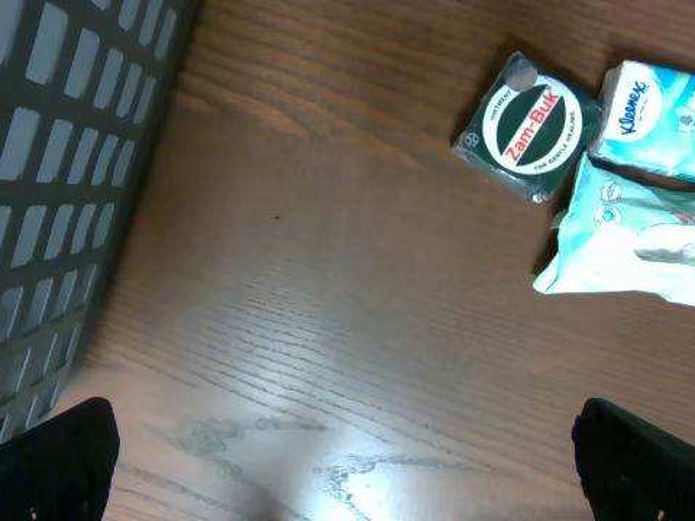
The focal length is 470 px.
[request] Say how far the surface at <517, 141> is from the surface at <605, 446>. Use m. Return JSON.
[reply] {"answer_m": 0.220}
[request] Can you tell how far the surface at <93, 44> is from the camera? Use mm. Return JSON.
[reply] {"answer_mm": 182}
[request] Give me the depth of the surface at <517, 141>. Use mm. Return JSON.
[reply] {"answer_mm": 271}
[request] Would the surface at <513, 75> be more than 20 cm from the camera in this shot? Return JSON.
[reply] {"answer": true}
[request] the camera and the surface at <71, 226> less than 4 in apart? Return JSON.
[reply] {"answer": false}
